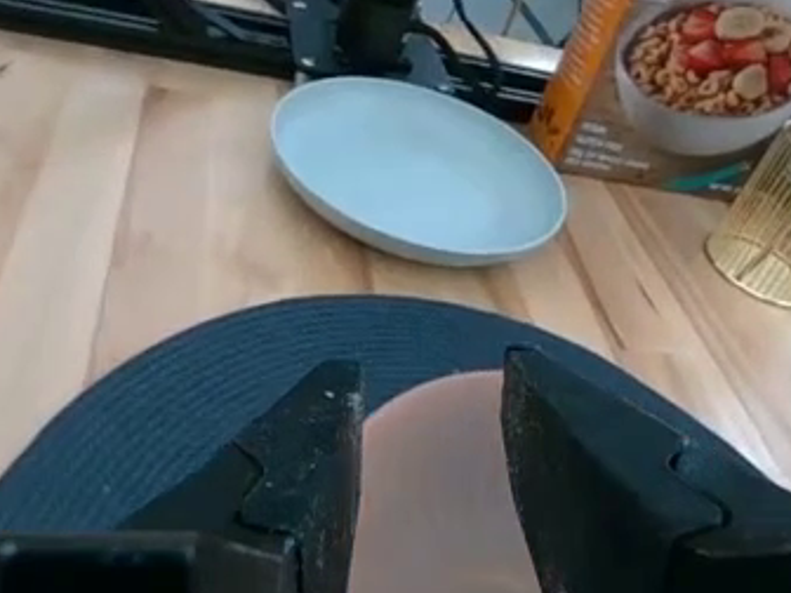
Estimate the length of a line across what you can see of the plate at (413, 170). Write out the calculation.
Physical size: about 19.3 cm
Opposite edges: (272, 125), (562, 222)
Size in pixels = sqrt((562 - 272)^2 + (222 - 125)^2) = 306 px
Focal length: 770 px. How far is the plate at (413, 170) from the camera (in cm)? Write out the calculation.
Distance from the camera = focal length * physical size / size in pixels = 770 * 19.3 / 306 = 48.6 cm
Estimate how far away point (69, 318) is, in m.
0.345
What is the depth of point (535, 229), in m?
0.480
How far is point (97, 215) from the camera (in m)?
0.406
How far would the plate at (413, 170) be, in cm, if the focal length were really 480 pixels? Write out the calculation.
Distance from the camera = focal length * physical size / size in pixels = 480 * 19.3 / 306 = 30.3 cm
